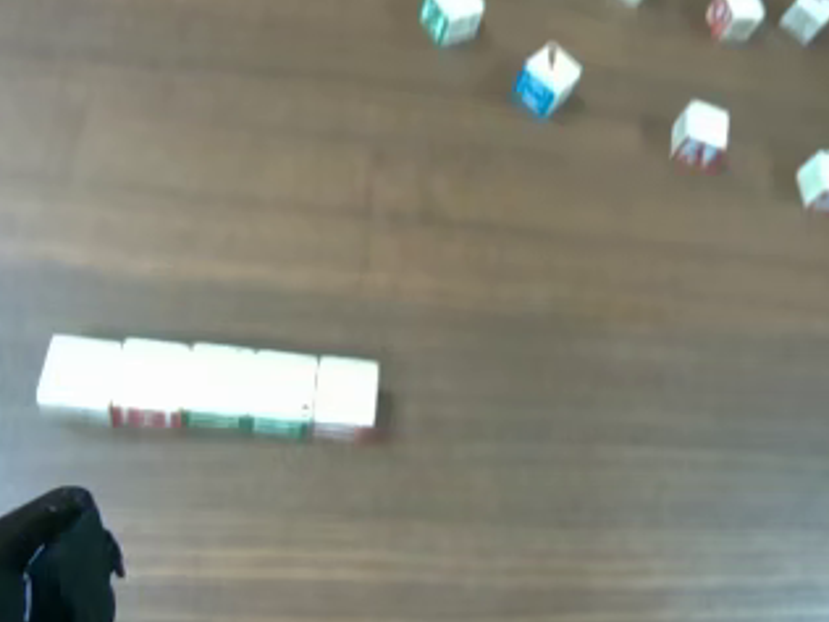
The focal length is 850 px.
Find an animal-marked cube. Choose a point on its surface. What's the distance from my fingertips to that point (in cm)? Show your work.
Where the fingertips would meet: pixel (514, 532), depth ≈ 9.5 cm
Animal-marked cube: pixel (549, 74), depth ≈ 56.0 cm
Forward = object depth − fingertip depth = 56.0 − 9.5 = 46.5 cm
Right of the fingertips ≈ 1.8 cm
Down from the fingertips ≈ -13.6 cm
Distance = √(forward² + right² + down²) = √(46.5² + 1.8² + (-13.6)²) = 48.5 cm
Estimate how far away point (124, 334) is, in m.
0.42
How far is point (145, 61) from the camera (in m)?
0.50
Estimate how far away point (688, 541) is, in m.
0.47
